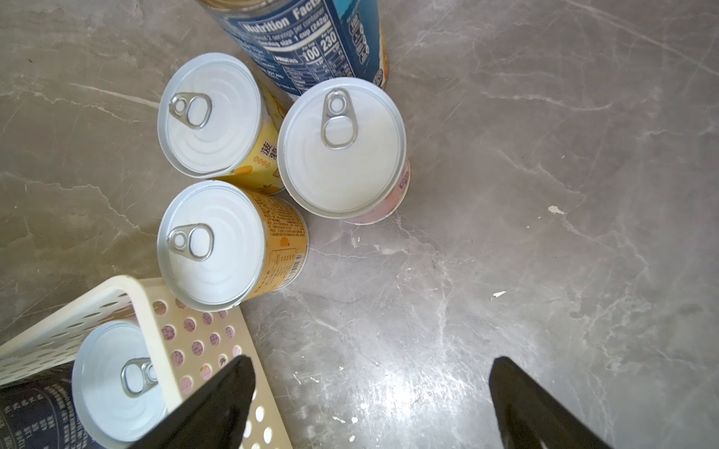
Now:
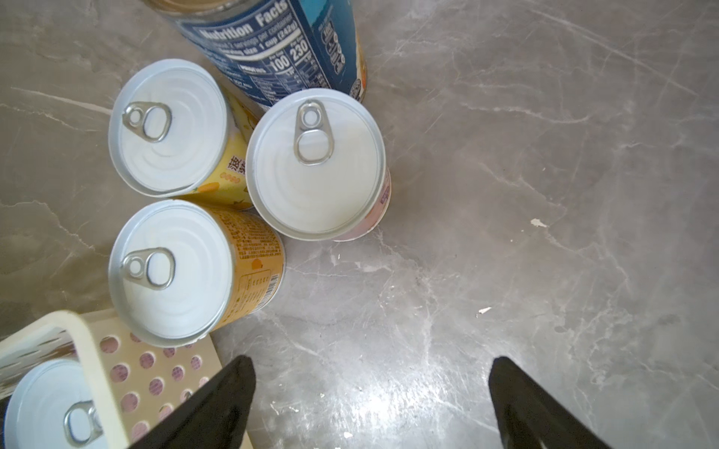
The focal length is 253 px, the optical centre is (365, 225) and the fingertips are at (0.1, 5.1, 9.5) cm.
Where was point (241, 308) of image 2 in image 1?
[270, 282]
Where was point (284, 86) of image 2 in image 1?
[313, 75]
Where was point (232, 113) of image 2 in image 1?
[265, 102]
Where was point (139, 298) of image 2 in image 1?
[182, 268]
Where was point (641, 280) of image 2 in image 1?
[662, 269]
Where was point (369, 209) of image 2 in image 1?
[389, 191]
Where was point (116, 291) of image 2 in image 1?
[163, 261]
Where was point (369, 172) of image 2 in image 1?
[390, 156]
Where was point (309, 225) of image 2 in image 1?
[333, 205]
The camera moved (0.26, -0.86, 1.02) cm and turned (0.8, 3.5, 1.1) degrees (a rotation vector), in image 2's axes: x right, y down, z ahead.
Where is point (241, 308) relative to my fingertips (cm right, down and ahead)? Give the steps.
In image 1: (270, 282)
Lens distortion: small
Without the rotation = (270, 282) rotated by (-0.8, -3.5, -1.1) degrees = (253, 289)
Shift in y = 289 − 308 = -19 px
Pixels from centre = 289 − 225 = 64 px
Depth = (focal length × move down − pixels from centre × move ahead) / shift = (253 × (-0.86) − 64 × 1.02) / (-19) = (-217.58 − 65.28) / (-19) = -282.86 / (-19) = 14.9 cm
Right of the camera ≈ -7.3 cm
Down from the camera ≈ 4.6 cm
From the fingertips = (right, down, depth) − fingertips = (-7.3, 4.6, 14.9) − (0.1, 5.1, 9.5) = (-7.4, -0.5, 5.4) cm
Would closing now pinch that exact spot? no
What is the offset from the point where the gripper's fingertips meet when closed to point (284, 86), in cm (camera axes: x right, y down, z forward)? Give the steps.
In image 1: (313, 75)
Lens distortion: small
Without the rotation = (313, 75) rotated by (-0.8, -3.5, -1.1) degrees = (294, 79)
Shift in x = 294 − 284 = 10 px
Pixels from centre = 294 − 365 = -71 px
Depth = (focal length × move right − pixels from centre × move ahead) / shift = (253 × 0.26 − (-71) × 1.02) / 10 = (65.78 − (-72.42)) / 10 = 138.2 / 10 = 13.8 cm
Right of the camera ≈ -4.4 cm
Down from the camera ≈ -7.1 cm
From the fingertips = (right, down, depth) − fingertips = (-4.4, -7.1, 13.8) − (0.1, 5.1, 9.5) = (-4.5, -12.2, 4.3) cm
Would closing now pinch that exact spot? no
